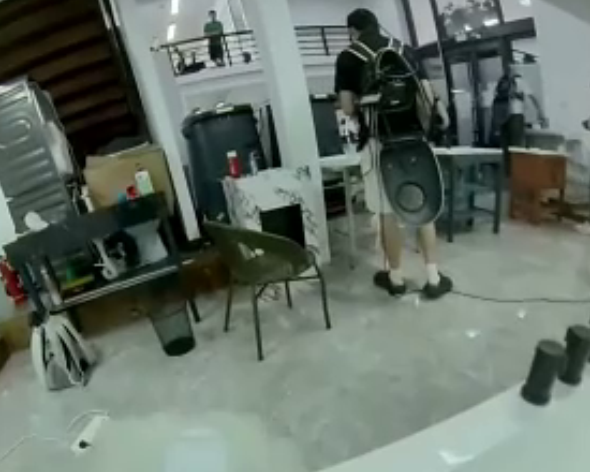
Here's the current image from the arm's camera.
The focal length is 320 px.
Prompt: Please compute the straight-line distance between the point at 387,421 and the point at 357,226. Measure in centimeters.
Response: About 181.3cm.

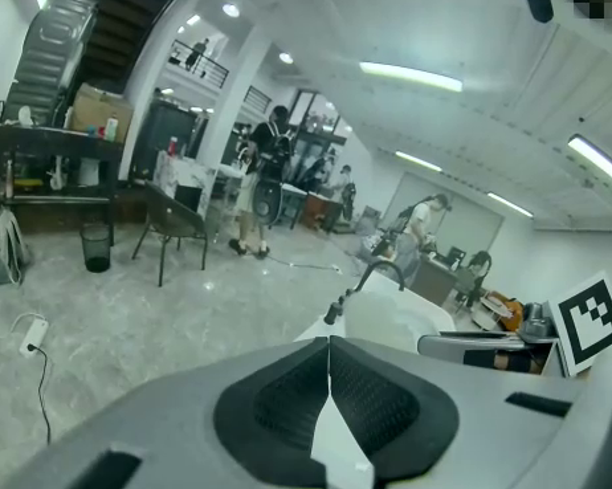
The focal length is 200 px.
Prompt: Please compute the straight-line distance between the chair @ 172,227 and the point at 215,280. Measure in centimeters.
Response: About 56.0cm.

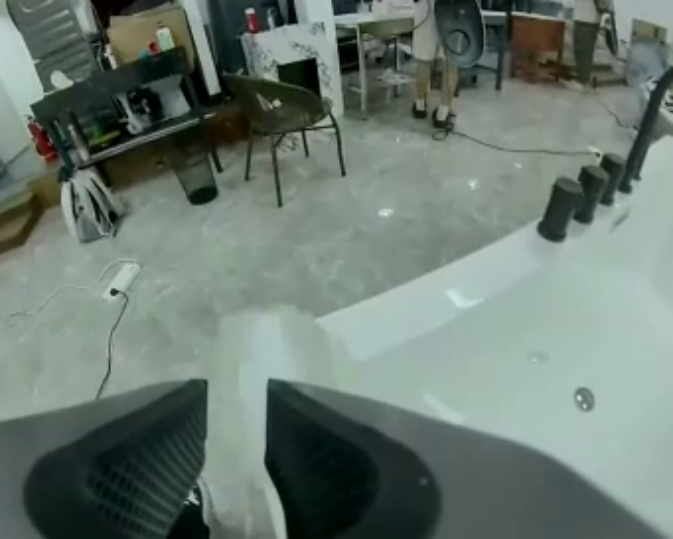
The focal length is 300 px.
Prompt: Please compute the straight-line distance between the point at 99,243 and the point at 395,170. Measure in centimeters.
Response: About 176.6cm.

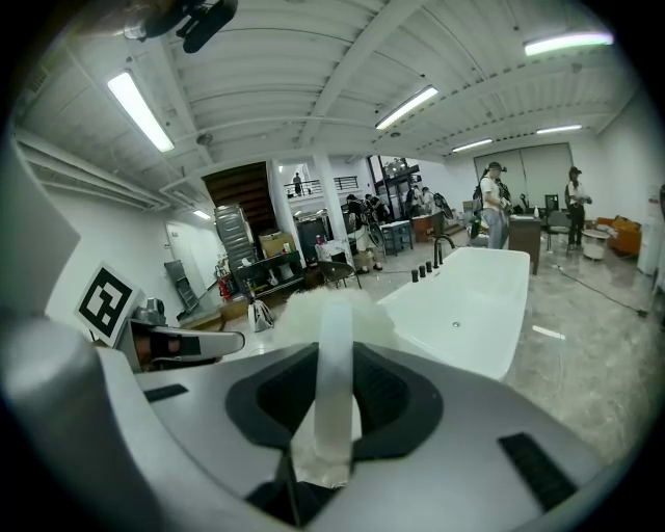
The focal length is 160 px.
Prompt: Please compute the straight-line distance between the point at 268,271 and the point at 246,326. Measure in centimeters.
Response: About 95.5cm.

